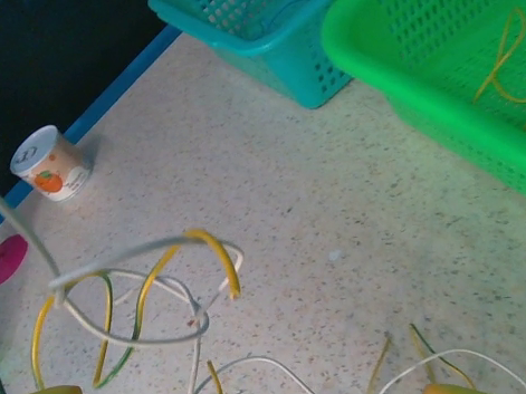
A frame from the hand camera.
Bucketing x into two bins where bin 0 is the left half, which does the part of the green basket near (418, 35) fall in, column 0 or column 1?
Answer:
column 1
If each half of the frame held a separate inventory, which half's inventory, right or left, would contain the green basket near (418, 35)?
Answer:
right
